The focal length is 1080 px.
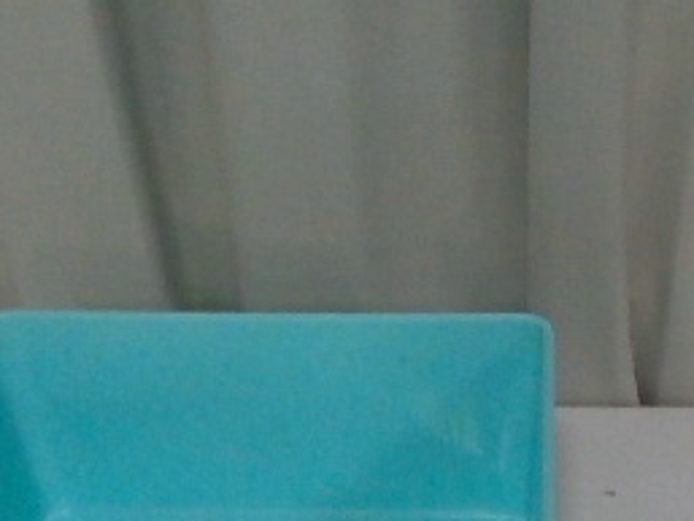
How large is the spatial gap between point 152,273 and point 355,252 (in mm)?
99

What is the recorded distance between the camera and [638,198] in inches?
19.19

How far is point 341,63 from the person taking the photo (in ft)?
1.551

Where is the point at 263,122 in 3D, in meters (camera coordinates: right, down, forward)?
(-0.035, -0.060, 0.492)

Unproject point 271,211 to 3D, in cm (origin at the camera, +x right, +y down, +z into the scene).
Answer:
(-3.3, -2.2, 51.7)

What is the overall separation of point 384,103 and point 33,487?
232 millimetres

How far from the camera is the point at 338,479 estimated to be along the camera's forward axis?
48.7cm

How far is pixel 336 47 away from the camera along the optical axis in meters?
0.468

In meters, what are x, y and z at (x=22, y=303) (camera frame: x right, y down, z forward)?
(-0.157, 0.023, 0.568)

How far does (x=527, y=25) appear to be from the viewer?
0.463m

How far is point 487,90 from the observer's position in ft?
1.573

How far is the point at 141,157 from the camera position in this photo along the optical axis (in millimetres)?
518

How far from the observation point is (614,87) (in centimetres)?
45.1

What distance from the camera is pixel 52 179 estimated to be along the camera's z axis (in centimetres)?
52.1
